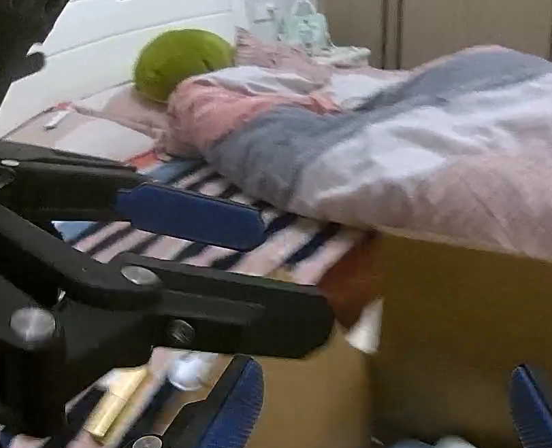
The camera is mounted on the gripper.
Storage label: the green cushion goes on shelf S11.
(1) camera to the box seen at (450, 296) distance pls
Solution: Roughly 185 mm.
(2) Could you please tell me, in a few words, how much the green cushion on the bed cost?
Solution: Sorry, the photo can't tell.
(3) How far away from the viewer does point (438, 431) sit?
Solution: Roughly 220 mm.
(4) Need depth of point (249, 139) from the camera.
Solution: Roughly 629 mm.
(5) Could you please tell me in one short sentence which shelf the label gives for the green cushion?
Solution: The label says the green cushion goes on shelf S11.
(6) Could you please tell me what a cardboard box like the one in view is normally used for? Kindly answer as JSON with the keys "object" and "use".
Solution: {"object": "cardboard box", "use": "storing or carrying things"}
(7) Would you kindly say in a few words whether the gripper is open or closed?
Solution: It is open.
